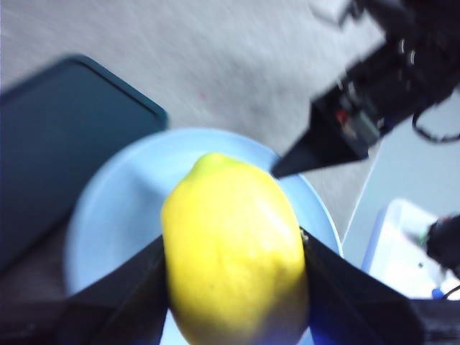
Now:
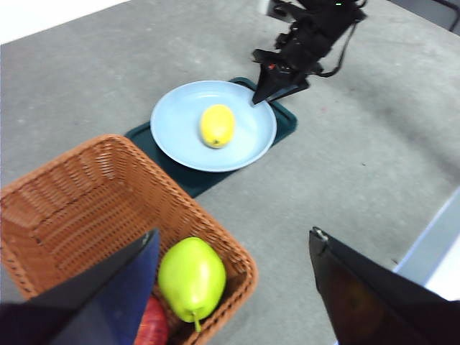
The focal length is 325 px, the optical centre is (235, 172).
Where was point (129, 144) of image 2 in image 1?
out of view
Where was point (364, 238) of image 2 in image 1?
hidden
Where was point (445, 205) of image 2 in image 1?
[359, 206]
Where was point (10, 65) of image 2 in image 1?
out of view
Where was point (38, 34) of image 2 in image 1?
out of view
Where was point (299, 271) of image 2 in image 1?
out of view
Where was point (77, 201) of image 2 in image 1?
out of view
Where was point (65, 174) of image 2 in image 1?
out of view
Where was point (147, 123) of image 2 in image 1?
out of view
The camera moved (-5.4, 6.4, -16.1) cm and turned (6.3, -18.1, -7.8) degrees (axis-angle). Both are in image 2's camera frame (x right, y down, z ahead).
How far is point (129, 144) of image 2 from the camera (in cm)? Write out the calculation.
Match in image 1: out of view, so can't triangulate
Depth ≈ 44.9 cm
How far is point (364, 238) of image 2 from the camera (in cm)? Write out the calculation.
Match in image 1: hidden, so can't triangulate
Depth ≈ 46.1 cm
